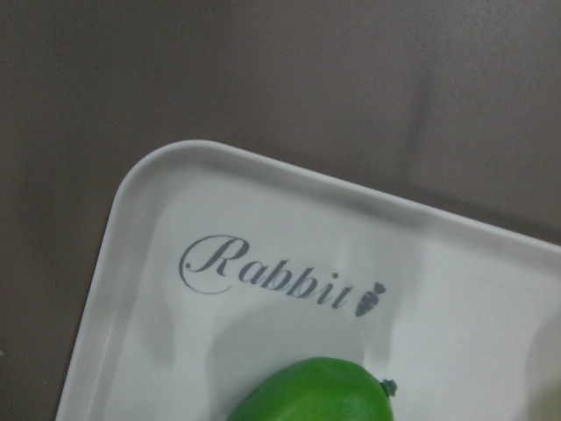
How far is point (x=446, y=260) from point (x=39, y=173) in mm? 179
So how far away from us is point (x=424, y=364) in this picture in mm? 179
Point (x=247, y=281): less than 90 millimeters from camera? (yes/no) No
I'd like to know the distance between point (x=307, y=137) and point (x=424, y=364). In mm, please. 112
